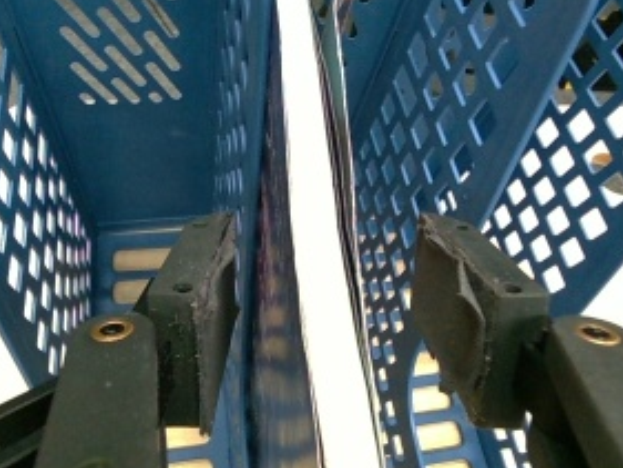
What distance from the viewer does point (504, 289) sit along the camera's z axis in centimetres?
7.7

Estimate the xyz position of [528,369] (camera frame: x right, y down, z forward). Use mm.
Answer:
(33, 21, 76)

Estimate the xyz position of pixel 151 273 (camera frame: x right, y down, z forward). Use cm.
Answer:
(-11.4, 2.8, 33.7)

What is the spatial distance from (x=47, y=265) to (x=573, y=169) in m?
0.253

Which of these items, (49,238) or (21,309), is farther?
(49,238)

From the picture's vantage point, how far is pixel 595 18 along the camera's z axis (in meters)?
0.221

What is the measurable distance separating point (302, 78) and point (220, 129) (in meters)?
0.138

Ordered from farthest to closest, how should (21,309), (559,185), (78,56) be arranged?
(559,185)
(78,56)
(21,309)

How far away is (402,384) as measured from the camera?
0.248m

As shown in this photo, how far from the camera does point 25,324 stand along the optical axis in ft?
0.578

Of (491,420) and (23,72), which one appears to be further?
(23,72)

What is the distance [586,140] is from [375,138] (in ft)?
0.323

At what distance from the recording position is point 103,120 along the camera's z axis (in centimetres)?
24.3

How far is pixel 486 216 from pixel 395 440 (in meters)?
0.149

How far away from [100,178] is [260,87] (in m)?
0.198

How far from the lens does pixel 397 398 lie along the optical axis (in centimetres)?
25.5

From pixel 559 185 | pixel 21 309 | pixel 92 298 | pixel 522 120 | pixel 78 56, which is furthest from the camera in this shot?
pixel 92 298

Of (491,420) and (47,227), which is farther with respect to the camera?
(47,227)

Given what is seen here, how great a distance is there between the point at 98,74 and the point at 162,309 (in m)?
0.185

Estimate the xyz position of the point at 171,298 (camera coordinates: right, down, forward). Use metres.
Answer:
(-0.021, 0.010, 0.072)

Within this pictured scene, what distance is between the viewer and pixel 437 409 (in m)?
0.335

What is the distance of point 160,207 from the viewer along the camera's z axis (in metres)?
0.334

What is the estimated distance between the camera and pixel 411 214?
0.224 meters
